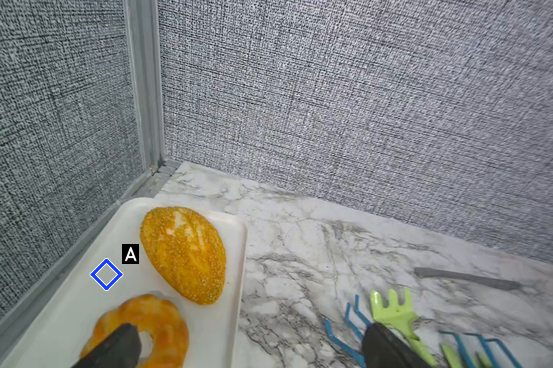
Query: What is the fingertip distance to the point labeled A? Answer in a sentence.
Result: The fingertips are 11.5 inches from the point labeled A.
